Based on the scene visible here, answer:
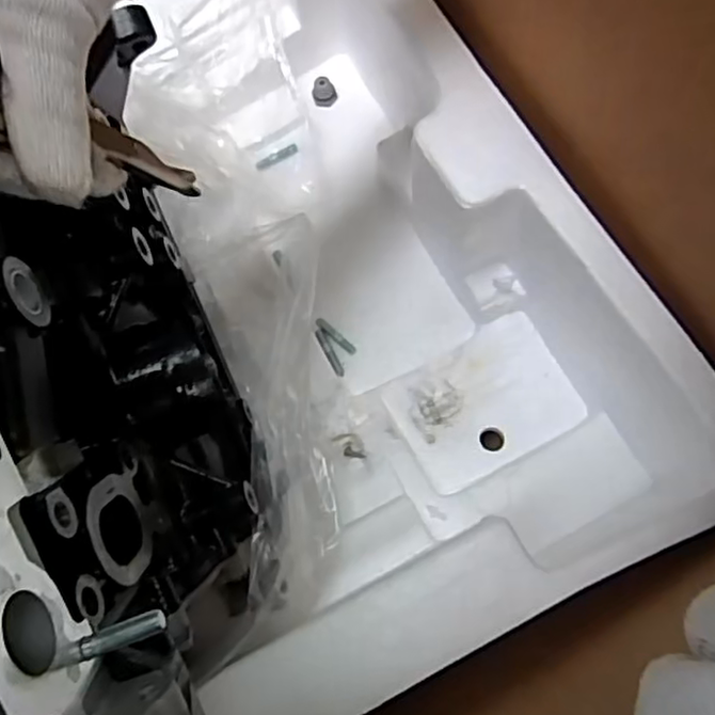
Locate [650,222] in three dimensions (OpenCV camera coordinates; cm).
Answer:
(16.9, -7.8, 38.2)

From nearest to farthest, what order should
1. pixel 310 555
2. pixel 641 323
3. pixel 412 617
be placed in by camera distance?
pixel 412 617, pixel 641 323, pixel 310 555

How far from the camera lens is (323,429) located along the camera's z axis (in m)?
0.54

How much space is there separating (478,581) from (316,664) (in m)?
0.10

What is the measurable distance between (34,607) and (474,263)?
1.381ft

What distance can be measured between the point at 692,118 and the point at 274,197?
1.265 feet

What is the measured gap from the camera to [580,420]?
1.770 feet

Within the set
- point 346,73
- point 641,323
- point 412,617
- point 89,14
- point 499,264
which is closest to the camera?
point 89,14

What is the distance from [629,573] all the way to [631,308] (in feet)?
0.52

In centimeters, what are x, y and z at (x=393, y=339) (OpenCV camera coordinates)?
(3.2, -1.6, 58.9)

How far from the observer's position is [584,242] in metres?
0.42

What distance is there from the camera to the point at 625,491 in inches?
19.31

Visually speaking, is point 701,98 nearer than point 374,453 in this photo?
Yes

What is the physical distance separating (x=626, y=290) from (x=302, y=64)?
398mm

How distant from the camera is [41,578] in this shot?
217 mm

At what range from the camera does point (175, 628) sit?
31.8 cm

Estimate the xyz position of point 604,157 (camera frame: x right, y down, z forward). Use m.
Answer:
(0.146, -0.118, 0.391)

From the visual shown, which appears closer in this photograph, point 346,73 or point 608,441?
point 608,441

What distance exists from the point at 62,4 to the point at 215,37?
16.70 inches

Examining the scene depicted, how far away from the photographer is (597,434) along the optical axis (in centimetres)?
51.5

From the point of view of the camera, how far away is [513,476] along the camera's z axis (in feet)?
1.68

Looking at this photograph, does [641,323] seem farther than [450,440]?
No

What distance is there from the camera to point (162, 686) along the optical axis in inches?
8.89
